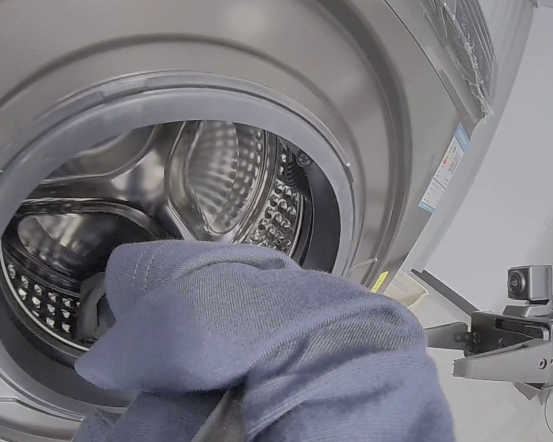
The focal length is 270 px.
far object the spot at (198, 150) vs the spot at (216, 78):
The spot at (198, 150)
straight-line distance the spot at (241, 59) to the spot at (342, 47):
6.8 cm
Euclidean distance the spot at (44, 200) to the spot at (216, 78):
37.5 cm
the spot at (241, 59) camera range:
12.8 cm
depth at the spot at (202, 181):
47.3 cm
